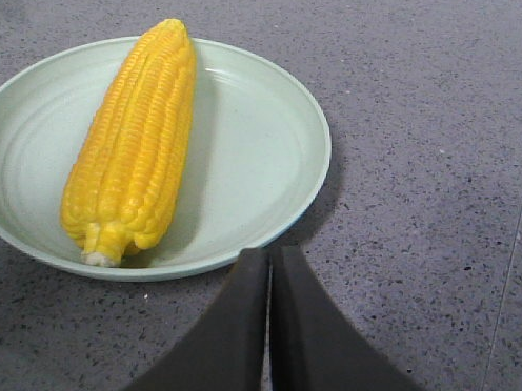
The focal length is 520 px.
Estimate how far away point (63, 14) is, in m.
0.40
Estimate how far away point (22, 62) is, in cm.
35.2
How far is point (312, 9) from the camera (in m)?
0.44
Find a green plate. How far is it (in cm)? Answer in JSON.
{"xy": [259, 148], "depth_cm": 29.8}
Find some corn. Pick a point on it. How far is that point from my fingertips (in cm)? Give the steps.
Where the fingertips would meet: pixel (272, 285), depth ≈ 12.0 cm
Corn: pixel (121, 188), depth ≈ 22.8 cm
Forward = object depth - fingertip depth = 22.8 - 12.0 = 10.8 cm
Right of the fingertips ≈ -6.6 cm
Down from the fingertips ≈ -1.6 cm
Straight-line distance = √(forward² + right² + down²) = √(10.8² + (-6.6)² + (-1.6)²) = 12.8 cm
